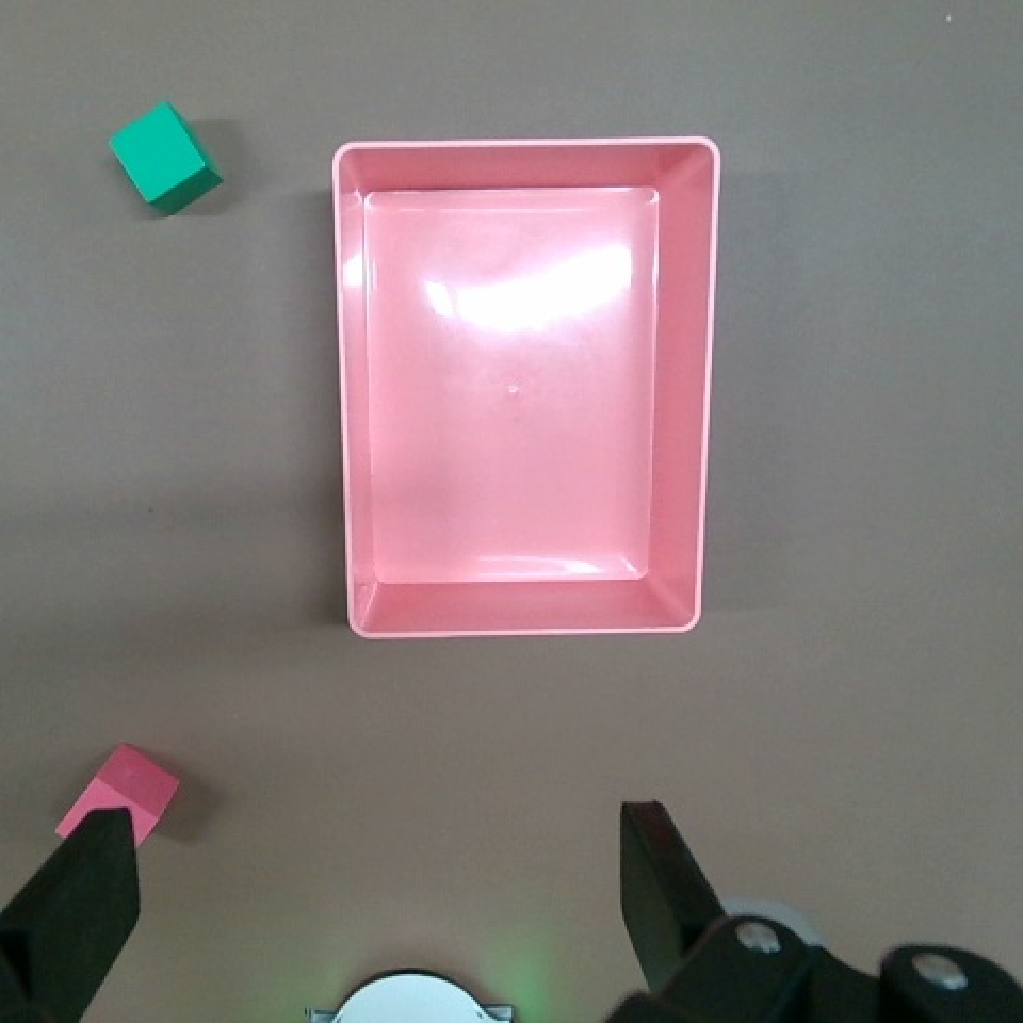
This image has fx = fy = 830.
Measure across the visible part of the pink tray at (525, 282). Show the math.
Real span ≈ 32.3 cm
Edge pixels: (525, 142), (534, 632)
Span in the image = √((534 - 525)² + (632 - 142)²) = 490 px
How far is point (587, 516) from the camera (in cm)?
65.2
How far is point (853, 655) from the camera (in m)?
0.674
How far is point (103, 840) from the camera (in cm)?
13.6
